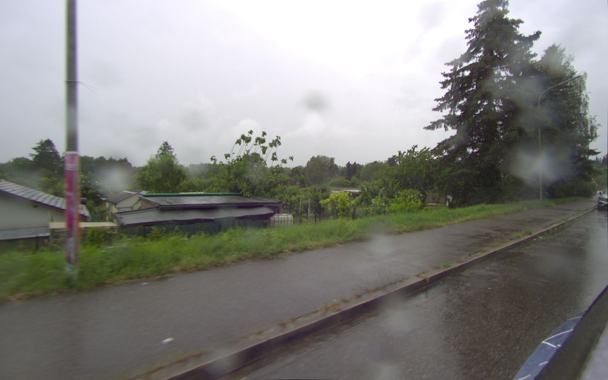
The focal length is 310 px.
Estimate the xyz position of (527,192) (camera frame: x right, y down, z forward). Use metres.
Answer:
(19.75, 0.49, 27.25)

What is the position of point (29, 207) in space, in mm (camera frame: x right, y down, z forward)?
(-8369, 642, 9742)

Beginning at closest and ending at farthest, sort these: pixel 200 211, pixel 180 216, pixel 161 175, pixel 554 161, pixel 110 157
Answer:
1. pixel 180 216
2. pixel 200 211
3. pixel 161 175
4. pixel 554 161
5. pixel 110 157

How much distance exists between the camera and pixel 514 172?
82.4 feet

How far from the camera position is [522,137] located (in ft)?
64.5

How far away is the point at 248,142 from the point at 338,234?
1091cm

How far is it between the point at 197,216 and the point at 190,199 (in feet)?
7.68

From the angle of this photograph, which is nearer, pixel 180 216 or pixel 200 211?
pixel 180 216

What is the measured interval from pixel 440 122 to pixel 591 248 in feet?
52.5

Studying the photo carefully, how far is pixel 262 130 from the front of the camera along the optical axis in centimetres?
1824

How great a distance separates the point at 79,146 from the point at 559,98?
35.7 m

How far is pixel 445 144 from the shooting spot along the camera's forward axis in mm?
21039

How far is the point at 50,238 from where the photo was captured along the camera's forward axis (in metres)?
8.74

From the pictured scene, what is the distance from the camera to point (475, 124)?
67.7 feet

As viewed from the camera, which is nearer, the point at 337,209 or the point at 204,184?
the point at 337,209

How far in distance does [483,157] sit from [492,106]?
3.16 m

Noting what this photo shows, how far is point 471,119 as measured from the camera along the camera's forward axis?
64.8ft

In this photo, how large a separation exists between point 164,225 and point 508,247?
9.97 m

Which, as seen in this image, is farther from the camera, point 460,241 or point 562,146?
point 562,146

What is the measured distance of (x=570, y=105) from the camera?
31446 mm

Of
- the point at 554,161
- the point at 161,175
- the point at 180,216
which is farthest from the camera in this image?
the point at 554,161

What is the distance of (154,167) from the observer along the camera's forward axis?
17.3 m

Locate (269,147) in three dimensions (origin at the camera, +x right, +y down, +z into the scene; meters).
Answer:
(-1.91, -2.33, 19.40)
